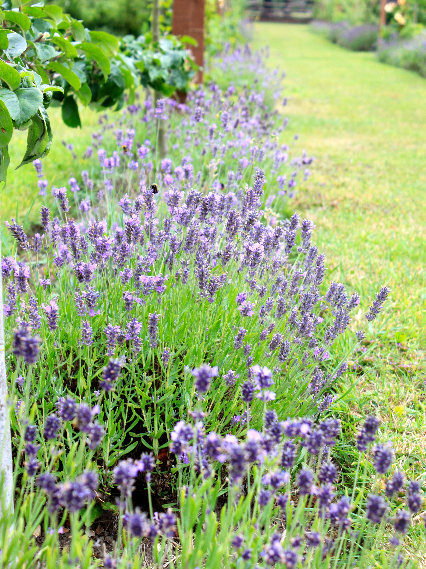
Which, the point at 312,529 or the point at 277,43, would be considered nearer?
the point at 312,529

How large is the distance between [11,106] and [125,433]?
1.07m

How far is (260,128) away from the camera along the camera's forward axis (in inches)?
167

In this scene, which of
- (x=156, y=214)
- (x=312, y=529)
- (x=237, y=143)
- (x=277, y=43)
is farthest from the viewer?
(x=277, y=43)

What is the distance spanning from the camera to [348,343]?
7.66ft

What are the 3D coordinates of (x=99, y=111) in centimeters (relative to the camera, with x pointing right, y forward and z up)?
(-76, 318, 115)

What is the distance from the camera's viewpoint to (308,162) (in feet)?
10.8

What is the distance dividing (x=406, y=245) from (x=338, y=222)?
62cm

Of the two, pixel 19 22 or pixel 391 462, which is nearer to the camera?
pixel 391 462

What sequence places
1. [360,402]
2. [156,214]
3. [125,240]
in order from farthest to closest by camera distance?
1. [156,214]
2. [360,402]
3. [125,240]

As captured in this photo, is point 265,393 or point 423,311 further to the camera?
point 423,311

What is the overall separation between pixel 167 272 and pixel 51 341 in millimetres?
528

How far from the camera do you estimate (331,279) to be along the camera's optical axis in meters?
2.94

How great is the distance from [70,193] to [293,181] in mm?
1679

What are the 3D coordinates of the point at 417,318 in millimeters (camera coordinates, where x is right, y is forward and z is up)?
(1154, 2678, -190)

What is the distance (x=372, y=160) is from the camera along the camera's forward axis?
5.89m

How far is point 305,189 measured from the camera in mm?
4674

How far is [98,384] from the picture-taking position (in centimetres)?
181

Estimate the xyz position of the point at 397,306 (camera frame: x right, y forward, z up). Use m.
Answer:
(1.08, 2.79, -0.13)

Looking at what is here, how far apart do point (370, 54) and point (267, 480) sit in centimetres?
2072

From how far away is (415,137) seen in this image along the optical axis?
7089 mm

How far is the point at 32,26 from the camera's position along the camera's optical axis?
227cm

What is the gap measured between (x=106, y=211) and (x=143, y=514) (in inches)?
84.7
